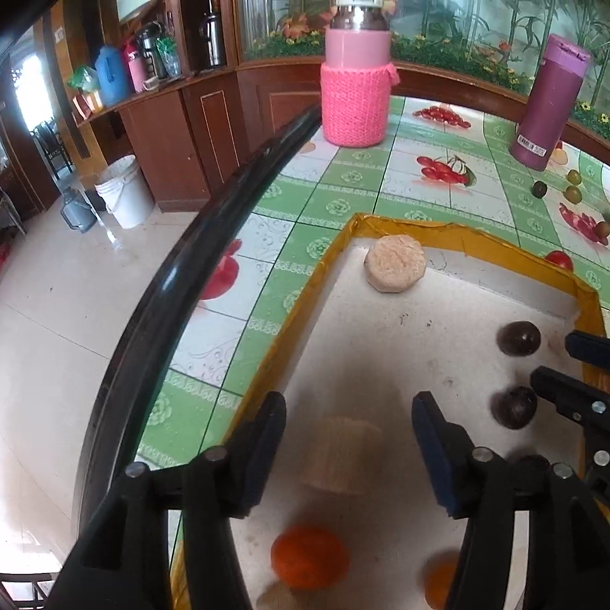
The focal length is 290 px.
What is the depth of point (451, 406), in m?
0.152
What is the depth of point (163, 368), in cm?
15.6
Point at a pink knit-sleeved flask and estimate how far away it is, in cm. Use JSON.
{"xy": [353, 83], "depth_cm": 21.3}
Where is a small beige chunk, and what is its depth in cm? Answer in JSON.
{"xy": [394, 261], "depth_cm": 16.5}
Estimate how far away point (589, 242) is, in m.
0.239
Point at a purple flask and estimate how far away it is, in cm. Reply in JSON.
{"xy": [530, 142], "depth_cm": 28.0}
